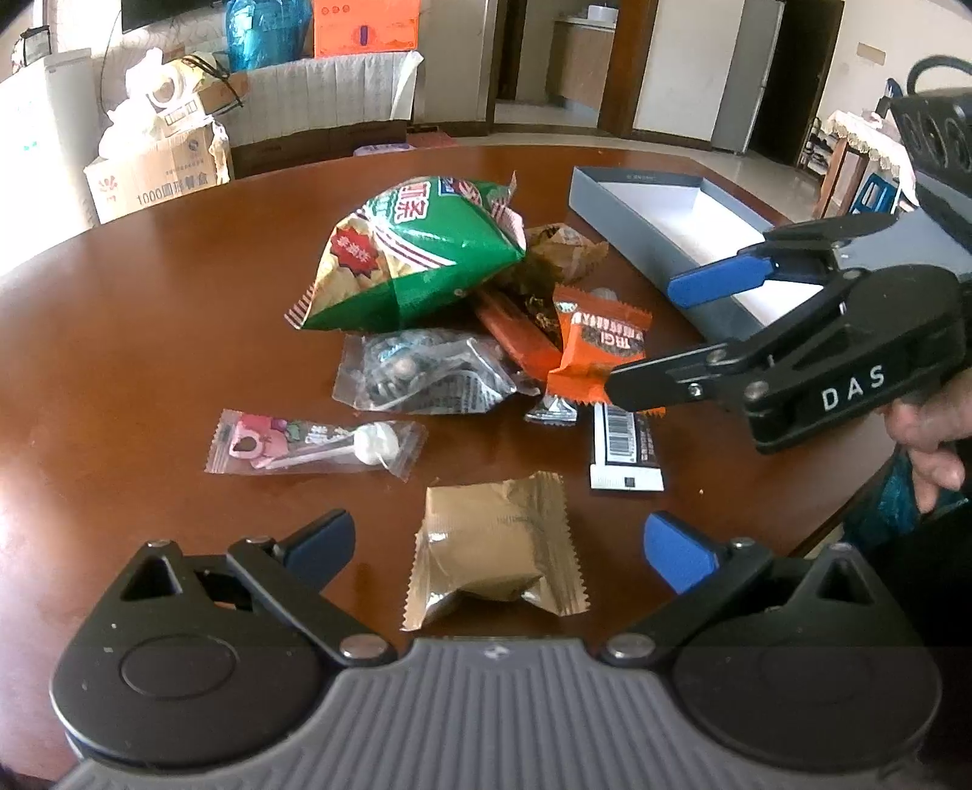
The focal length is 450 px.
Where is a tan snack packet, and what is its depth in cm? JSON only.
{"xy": [497, 541], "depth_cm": 15.6}
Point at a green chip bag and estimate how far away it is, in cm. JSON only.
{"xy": [426, 239], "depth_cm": 21.1}
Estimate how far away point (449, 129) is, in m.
2.088
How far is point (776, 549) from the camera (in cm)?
18.6
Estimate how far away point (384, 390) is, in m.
0.194
